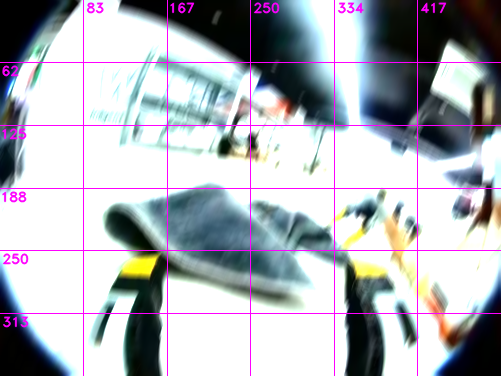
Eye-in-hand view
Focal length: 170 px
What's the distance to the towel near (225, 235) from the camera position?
0.7 feet
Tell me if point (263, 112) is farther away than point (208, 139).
Yes
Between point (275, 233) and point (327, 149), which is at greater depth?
Point (327, 149)
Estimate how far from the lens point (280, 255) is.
0.6 feet
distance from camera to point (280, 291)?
0.6 feet
